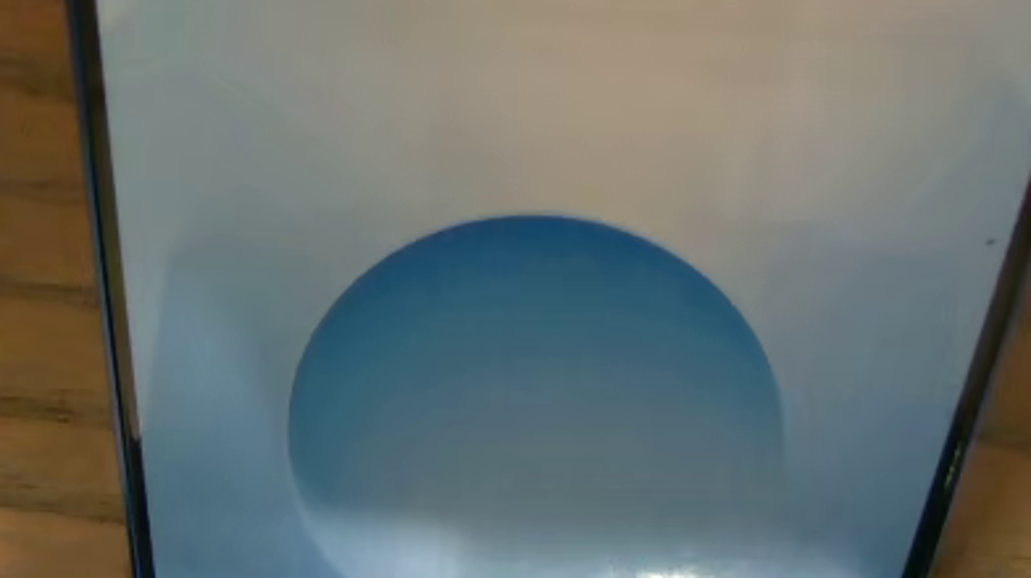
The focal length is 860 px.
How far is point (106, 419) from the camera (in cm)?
8.3
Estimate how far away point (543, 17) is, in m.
0.063
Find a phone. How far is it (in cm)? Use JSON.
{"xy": [577, 158], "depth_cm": 6.7}
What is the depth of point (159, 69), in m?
0.065
